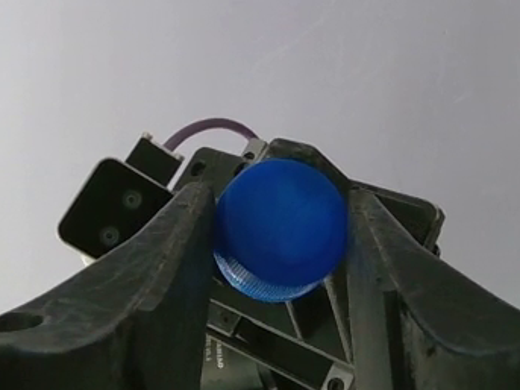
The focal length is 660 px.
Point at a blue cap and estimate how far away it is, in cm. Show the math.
Position in the image: (282, 210)
Opposite edges: (280, 160), (280, 301)
Size in the image = 301 − 160 = 141 px
Real size ≈ 3.0 cm
Depth = focal length × real size ÷ size in the image = 660 × 3.0 ÷ 141 = 14.0 cm
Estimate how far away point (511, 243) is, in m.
0.810
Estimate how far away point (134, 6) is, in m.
0.761
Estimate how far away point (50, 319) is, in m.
0.074
